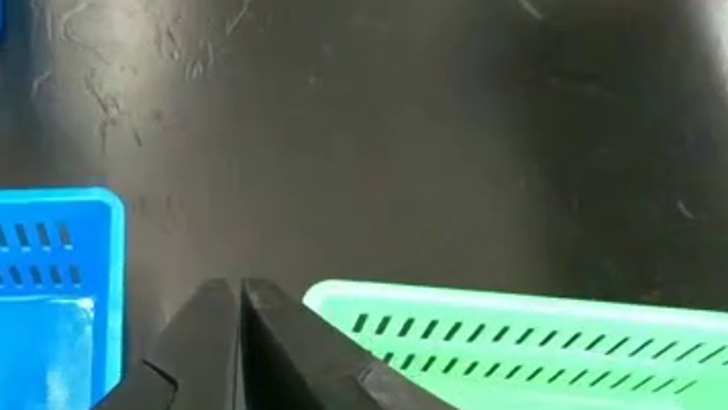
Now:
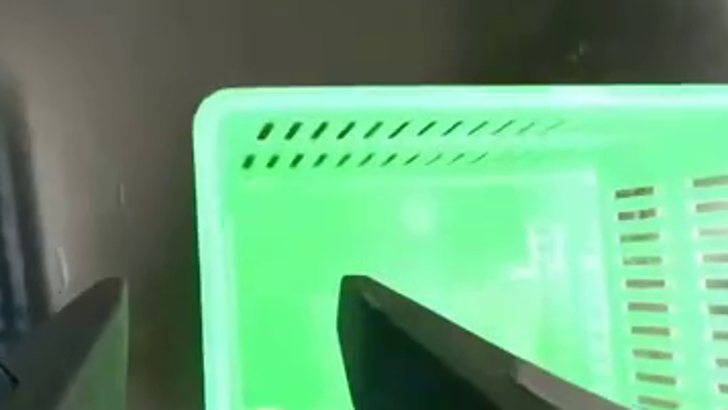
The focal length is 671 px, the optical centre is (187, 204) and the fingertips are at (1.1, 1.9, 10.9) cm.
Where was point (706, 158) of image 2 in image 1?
out of view
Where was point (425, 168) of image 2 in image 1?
[505, 381]
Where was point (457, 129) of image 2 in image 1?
[530, 336]
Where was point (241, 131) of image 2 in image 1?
[339, 320]
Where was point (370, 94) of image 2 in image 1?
[449, 295]
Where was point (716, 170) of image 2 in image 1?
out of view
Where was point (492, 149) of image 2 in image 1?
[567, 364]
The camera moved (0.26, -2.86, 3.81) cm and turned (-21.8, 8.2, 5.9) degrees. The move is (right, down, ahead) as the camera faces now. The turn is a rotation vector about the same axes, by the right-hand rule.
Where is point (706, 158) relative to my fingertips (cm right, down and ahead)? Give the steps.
Same point in image 1: out of view, so can't triangulate
Estimated depth ≈ 17.6 cm
Right of the camera ≈ 13.8 cm
Down from the camera ≈ -1.2 cm
From the fingertips = (right, down, depth) - fingertips = (13.8, -1.2, 17.6) - (1.1, 1.9, 10.9) = (12.7, -3.1, 6.7) cm
Between the fingers? no
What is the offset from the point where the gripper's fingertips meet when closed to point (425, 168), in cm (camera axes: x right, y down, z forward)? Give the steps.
Same point in image 1: (505, 381)
Lens distortion: small
With the camera's turn undone = (505, 381) rotated by (21.8, -8.2, -5.9) degrees = (392, 92)
Parallax in y = 92 - 168 = -76 px
Pixels from centre = 92 - 204 = -112 px
Depth = (focal length * move down - pixels from centre * move ahead) / parallax = (671 * (-2.86) - (-112) * 3.81) / (-76) = (-1919.06 - (-426.72)) / (-76) = -1492.34 / (-76) = 19.6 cm
Right of the camera = (x - centre x) * depth / focal length = (425 - 187) * 19.6 / 671 = 7.0 cm
Down from the camera = (y - centre y) * depth / focal length = (168 - 204) * 19.6 / 671 = -1.1 cm
From the fingertips = (right, down, depth) - fingertips = (7.0, -1.1, 19.6) - (1.1, 1.9, 10.9) = (5.9, -3.0, 8.7) cm
Between the fingers? no
